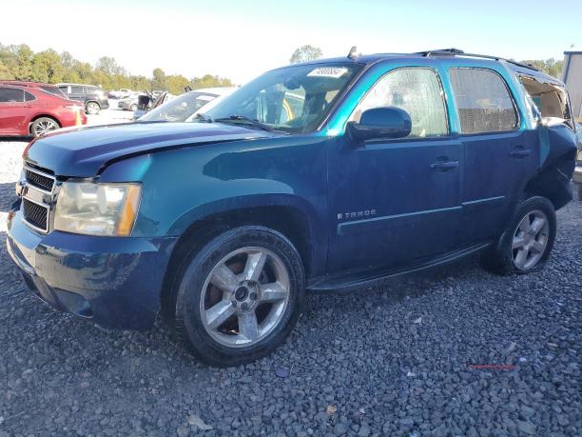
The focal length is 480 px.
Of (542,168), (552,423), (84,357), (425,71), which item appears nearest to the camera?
(552,423)

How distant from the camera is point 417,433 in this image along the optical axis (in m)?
2.25

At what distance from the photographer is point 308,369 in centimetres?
279

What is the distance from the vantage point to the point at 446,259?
3656 mm

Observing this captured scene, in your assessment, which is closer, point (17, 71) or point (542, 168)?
point (542, 168)

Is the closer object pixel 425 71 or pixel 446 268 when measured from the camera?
pixel 425 71

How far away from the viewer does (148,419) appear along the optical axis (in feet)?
7.67

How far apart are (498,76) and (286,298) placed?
8.46 feet

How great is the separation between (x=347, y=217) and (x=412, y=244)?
665 mm

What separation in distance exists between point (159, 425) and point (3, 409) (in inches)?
30.8

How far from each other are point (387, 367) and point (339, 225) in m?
0.88

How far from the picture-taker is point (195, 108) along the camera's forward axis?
23.3ft

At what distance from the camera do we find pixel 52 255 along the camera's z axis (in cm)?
240

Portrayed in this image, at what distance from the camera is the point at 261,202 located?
2.66 metres

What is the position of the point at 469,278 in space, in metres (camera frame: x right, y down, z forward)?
(1.56, 0.52, 4.22)

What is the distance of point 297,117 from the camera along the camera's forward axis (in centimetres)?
309

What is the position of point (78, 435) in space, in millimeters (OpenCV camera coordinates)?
(-975, 994, 2214)

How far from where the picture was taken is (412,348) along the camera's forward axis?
302cm

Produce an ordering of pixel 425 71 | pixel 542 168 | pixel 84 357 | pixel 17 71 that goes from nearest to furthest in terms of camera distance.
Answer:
pixel 84 357, pixel 425 71, pixel 542 168, pixel 17 71

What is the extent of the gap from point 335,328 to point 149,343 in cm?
121

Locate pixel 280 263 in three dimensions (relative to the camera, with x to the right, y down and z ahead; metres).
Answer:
(-0.06, 0.26, 2.83)

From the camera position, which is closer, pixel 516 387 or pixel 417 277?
pixel 516 387

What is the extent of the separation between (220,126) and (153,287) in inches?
46.1
